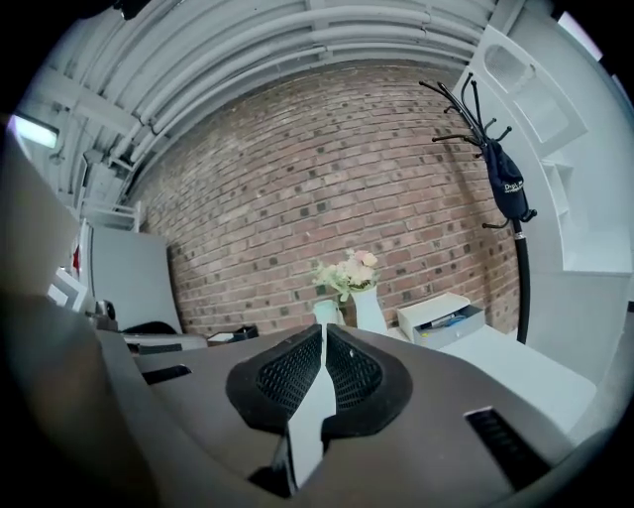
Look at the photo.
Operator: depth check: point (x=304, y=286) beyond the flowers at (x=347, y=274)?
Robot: yes
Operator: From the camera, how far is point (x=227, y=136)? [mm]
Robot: around 762 mm
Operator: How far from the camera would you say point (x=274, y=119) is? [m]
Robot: around 0.71 m
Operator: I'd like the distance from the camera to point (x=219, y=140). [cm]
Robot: around 77 cm
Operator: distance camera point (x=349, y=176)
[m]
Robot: around 0.64 m
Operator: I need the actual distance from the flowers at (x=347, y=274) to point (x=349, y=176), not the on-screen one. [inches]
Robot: around 19 in
